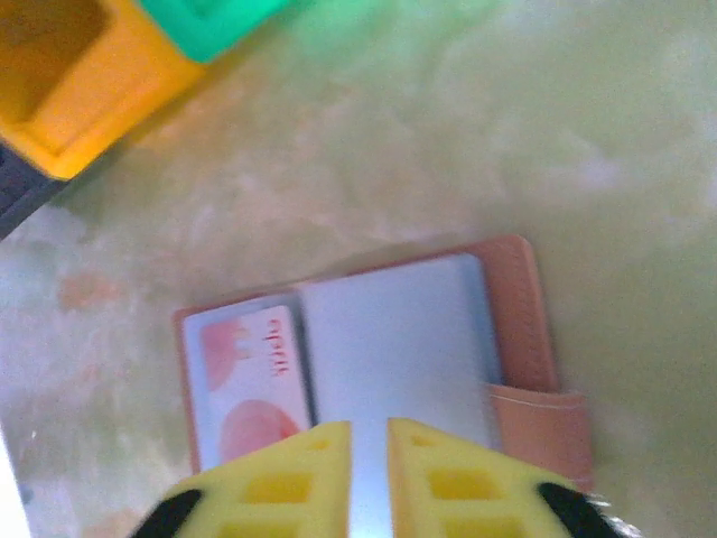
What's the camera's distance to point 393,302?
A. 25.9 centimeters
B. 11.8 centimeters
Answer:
B
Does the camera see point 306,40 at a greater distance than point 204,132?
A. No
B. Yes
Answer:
A
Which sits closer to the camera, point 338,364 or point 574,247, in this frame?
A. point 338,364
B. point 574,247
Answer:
B
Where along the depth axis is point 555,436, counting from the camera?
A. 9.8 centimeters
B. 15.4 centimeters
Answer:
A
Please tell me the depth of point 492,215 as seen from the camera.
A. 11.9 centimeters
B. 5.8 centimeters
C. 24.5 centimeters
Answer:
A
